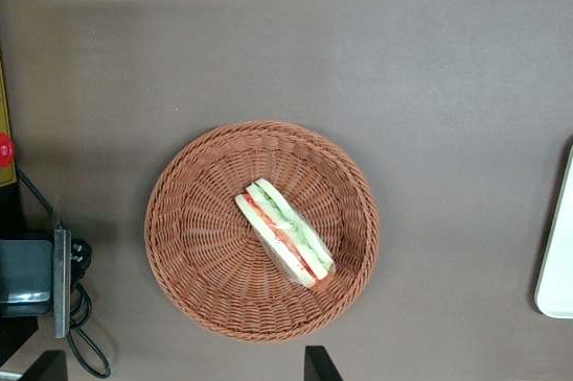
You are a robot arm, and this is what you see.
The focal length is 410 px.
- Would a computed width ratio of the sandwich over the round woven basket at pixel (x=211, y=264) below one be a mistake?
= no
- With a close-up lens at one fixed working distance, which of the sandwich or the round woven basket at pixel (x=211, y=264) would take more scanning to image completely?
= the round woven basket
